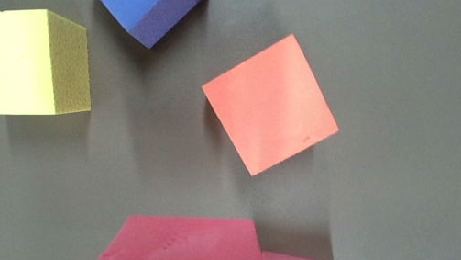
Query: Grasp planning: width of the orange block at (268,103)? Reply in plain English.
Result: 2.3 inches or so.
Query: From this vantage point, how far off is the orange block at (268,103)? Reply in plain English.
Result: It's 8.2 inches away.
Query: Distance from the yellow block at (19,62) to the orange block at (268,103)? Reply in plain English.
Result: Roughly 5.9 inches.
